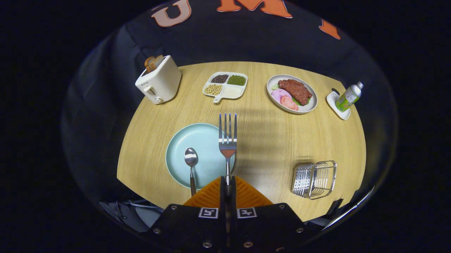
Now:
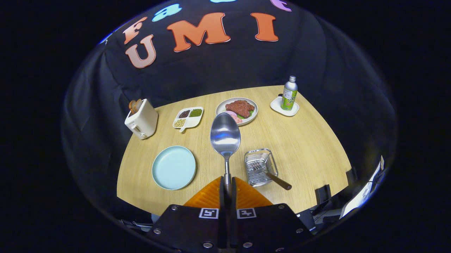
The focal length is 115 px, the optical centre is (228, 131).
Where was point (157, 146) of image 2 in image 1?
[176, 116]
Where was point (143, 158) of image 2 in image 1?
[155, 131]
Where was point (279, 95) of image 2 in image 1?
[333, 90]
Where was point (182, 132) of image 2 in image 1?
[216, 103]
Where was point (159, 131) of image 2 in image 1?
[181, 96]
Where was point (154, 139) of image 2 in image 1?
[174, 105]
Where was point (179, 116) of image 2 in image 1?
[213, 80]
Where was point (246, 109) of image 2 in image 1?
[304, 94]
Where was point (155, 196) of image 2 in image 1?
[165, 185]
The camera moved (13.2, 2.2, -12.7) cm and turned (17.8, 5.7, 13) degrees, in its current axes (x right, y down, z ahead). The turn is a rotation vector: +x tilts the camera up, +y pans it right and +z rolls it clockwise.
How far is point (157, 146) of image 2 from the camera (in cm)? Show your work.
In image 1: (176, 116)
Lens distortion: too large to triangulate
Depth ≈ 50.4 cm
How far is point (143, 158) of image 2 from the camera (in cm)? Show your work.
In image 1: (155, 131)
Lens distortion: too large to triangulate
Depth ≈ 45.8 cm
